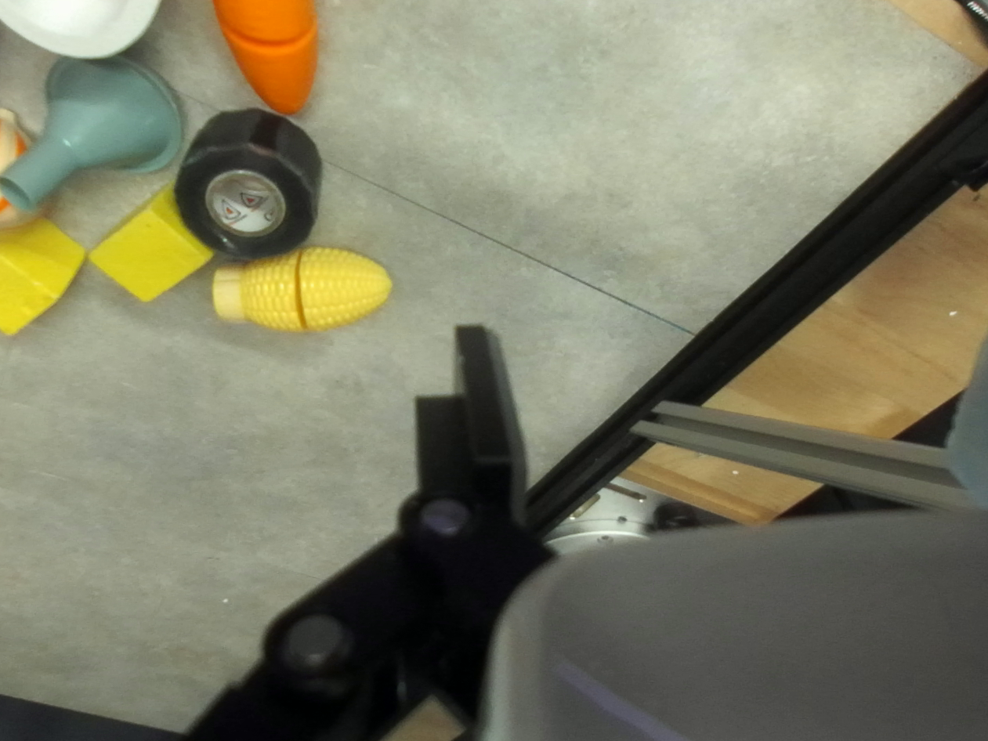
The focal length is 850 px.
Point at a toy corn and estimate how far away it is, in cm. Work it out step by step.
Location: (307, 290)
Opposite edges: (212, 289), (391, 289)
Size in the image = 391 - 212 = 179 px
Actual size ≈ 7.9 cm
Depth = focal length × actual size / size in the image = 850 × 7.9 / 179 = 37.5 cm
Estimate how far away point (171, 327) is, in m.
0.422
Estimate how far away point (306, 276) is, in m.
0.362
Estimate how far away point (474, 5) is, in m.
0.309
